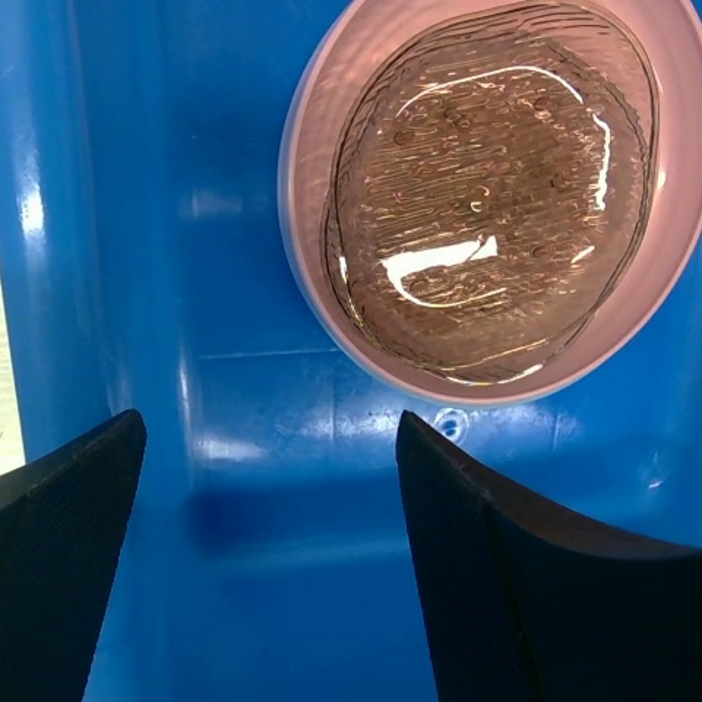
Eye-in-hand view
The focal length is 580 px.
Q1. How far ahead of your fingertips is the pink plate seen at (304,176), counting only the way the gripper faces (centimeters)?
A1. Roughly 11.8 cm.

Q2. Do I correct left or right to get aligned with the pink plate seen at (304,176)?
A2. Right, as far as I can tell.

